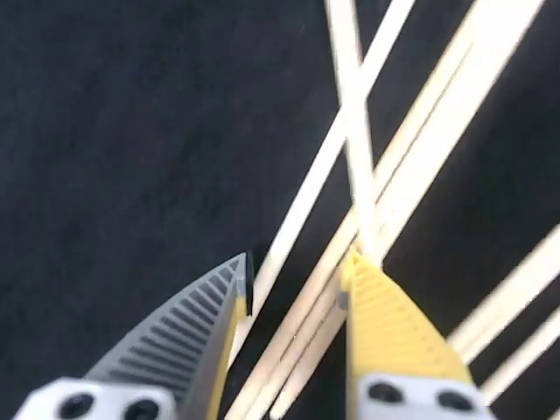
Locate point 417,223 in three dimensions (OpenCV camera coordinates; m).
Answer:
(0.047, 0.006, 0.126)

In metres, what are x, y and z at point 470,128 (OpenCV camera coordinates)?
(0.060, -0.023, 0.121)

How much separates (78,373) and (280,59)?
0.386 feet

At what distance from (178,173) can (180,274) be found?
0.032 metres

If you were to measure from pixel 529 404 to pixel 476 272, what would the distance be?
2.17 inches

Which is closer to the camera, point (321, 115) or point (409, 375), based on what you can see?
point (409, 375)

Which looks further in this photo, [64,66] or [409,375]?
[64,66]

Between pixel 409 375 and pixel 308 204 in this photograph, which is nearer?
pixel 409 375

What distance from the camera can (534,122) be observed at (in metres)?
0.121

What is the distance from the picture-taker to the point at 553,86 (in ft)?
0.389

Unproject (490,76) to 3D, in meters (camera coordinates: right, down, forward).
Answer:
(0.065, -0.038, 0.118)

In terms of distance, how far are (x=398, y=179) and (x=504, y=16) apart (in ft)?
0.180

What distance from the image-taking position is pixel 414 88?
0.118m

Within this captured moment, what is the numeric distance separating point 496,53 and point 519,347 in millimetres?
96

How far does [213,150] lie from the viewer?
119 mm

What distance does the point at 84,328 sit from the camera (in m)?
0.128

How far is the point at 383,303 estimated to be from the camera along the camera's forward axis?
102 mm

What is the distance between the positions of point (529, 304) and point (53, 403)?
0.456ft

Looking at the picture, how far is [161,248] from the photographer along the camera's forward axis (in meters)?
0.124

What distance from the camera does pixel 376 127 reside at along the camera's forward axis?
12.0 centimetres

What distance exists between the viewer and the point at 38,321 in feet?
0.416
